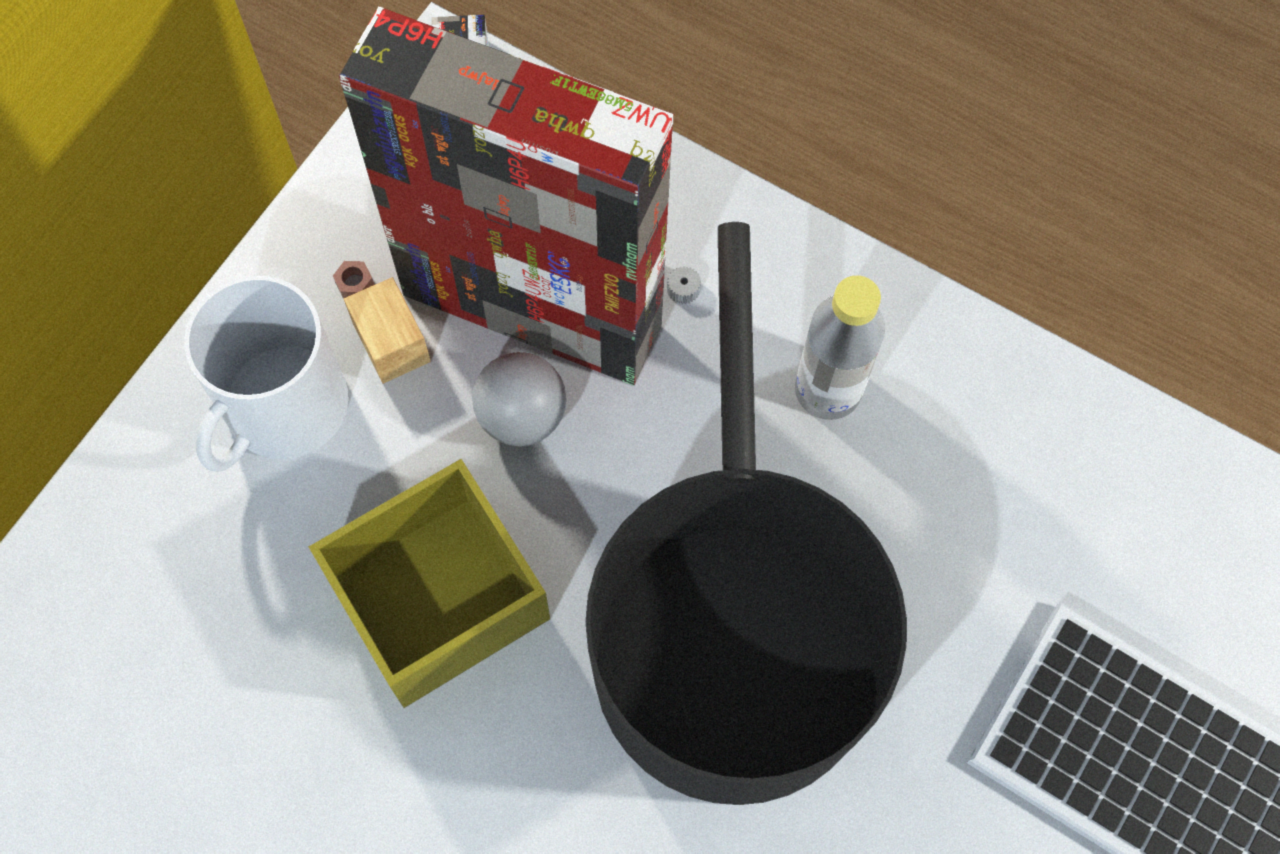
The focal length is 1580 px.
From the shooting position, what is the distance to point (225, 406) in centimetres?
104.9

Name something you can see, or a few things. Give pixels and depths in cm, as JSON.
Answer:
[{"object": "box", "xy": [515, 192], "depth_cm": 95.7}, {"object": "bottle", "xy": [840, 349], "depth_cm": 104.7}]

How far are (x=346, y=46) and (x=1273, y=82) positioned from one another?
4.295 ft

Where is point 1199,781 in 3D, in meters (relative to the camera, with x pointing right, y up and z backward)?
(0.370, -0.234, -1.044)

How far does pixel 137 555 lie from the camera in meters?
1.110

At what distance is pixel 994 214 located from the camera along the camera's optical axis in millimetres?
2144

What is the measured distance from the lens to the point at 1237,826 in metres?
1.034

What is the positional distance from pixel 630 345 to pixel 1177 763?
0.461 m

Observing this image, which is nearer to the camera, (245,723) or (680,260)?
(245,723)

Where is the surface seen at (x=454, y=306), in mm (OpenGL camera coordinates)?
(-137, 89, -1163)

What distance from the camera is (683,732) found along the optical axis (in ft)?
3.494

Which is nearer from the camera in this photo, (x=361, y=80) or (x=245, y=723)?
(x=361, y=80)

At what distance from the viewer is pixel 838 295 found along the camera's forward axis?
1019 millimetres

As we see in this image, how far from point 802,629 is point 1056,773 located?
0.192 m

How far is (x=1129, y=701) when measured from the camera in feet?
3.487

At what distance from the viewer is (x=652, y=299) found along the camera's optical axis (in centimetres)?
109.0

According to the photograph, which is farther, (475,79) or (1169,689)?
(1169,689)

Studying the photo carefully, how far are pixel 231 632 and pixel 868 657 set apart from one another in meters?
0.440
